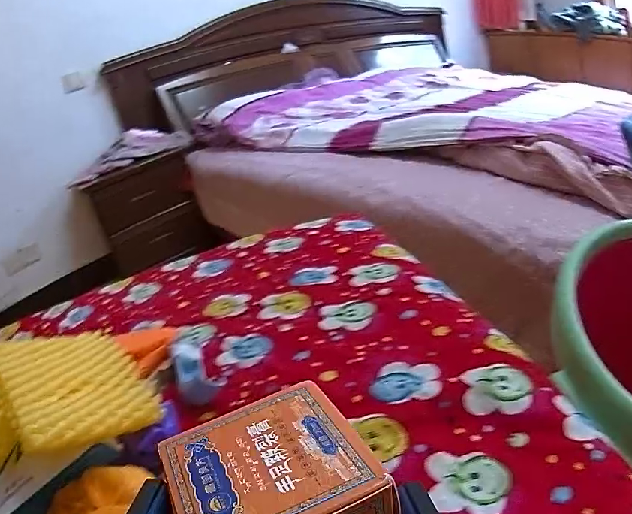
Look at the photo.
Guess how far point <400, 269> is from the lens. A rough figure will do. 36 cm
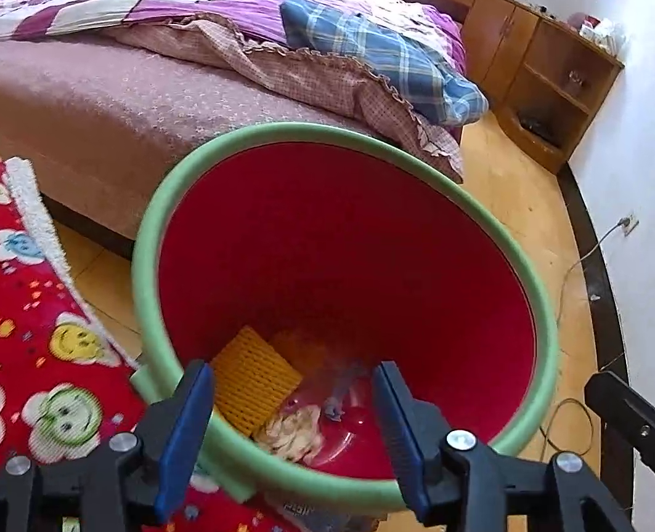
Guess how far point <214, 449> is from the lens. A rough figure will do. 13 cm
